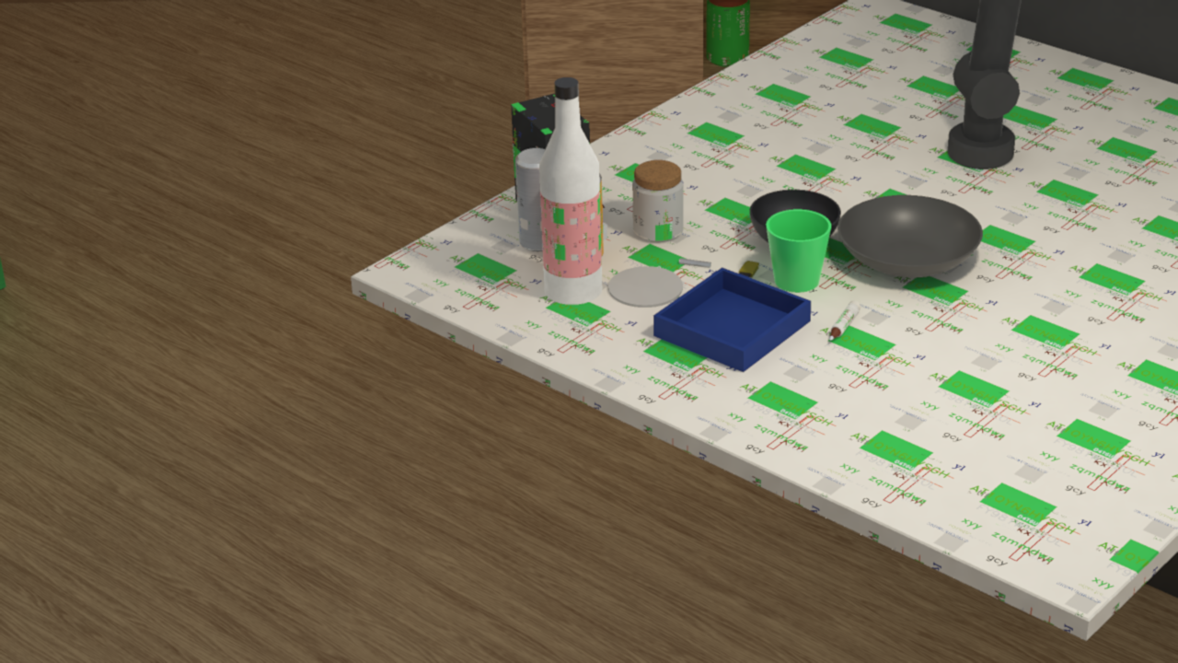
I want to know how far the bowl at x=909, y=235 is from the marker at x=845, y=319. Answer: 0.25 m
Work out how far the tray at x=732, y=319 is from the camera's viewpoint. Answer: 2.82 m
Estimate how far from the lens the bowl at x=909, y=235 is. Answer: 2.98 m
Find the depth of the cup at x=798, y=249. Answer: 2.83 m
